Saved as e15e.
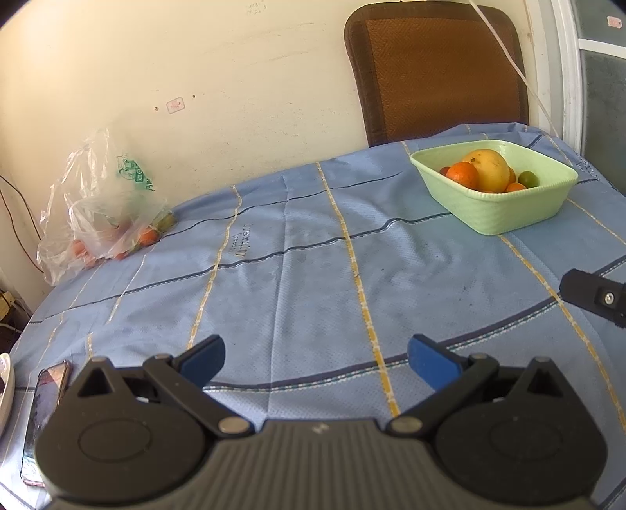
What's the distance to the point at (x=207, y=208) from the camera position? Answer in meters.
about 0.522 metres
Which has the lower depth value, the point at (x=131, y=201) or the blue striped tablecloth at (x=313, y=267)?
the blue striped tablecloth at (x=313, y=267)
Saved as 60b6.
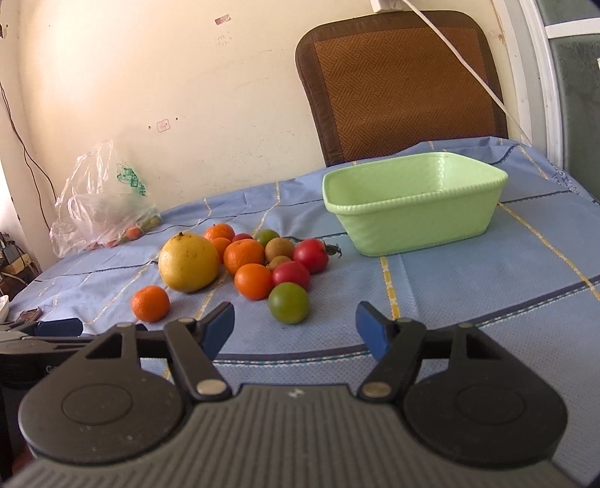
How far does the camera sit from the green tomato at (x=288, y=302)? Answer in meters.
about 0.185 metres
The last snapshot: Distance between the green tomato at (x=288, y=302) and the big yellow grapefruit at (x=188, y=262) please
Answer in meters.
about 0.115 metres
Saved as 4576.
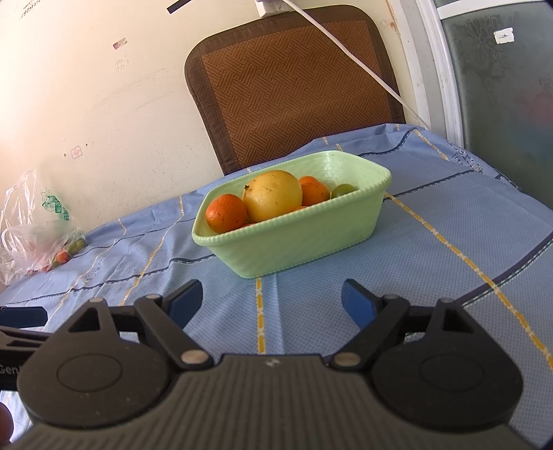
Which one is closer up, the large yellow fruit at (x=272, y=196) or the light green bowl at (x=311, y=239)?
the light green bowl
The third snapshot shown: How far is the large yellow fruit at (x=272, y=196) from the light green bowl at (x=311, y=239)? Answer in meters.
about 0.062 metres
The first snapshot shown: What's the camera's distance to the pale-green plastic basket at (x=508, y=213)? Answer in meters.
about 0.234 metres
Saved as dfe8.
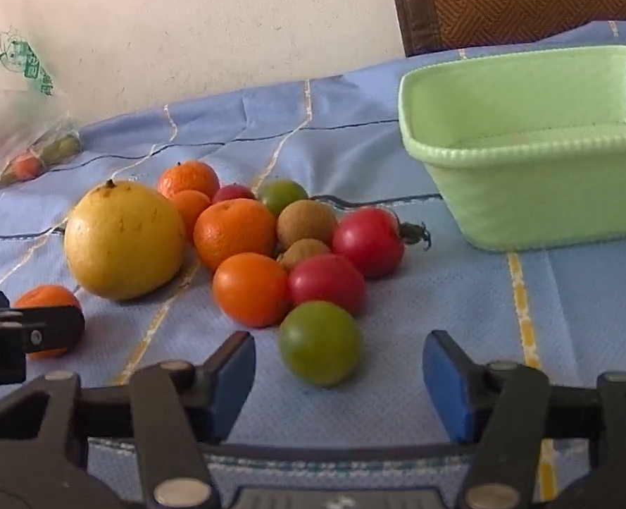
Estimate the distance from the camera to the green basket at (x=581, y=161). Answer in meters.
about 0.173 metres
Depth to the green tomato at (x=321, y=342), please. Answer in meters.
about 0.172 metres
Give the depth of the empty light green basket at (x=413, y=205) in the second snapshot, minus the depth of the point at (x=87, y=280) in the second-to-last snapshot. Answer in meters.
-0.123 metres
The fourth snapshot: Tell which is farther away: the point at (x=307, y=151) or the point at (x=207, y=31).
the point at (x=207, y=31)
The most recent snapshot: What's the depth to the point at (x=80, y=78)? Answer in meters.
about 0.575 metres
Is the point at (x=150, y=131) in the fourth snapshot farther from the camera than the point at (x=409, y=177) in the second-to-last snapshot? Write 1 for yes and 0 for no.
1
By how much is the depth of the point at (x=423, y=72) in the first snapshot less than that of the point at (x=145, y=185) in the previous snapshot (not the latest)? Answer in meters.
0.098 metres
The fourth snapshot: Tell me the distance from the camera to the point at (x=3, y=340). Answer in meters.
about 0.150 metres
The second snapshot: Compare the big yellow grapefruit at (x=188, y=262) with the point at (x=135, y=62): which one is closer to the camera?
the big yellow grapefruit at (x=188, y=262)
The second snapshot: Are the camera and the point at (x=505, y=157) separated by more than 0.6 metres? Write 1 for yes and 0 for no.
0
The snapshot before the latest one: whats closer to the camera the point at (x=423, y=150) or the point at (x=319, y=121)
the point at (x=423, y=150)
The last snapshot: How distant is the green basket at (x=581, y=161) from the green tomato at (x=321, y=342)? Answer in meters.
about 0.114 metres
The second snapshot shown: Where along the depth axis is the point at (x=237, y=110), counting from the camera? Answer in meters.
about 0.504 metres
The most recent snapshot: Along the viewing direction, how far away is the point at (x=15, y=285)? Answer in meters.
about 0.303 metres
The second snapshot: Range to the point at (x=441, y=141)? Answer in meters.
about 0.440 metres
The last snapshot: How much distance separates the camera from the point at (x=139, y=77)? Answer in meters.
about 0.561 metres
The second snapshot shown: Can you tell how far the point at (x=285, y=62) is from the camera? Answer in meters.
about 0.447 metres
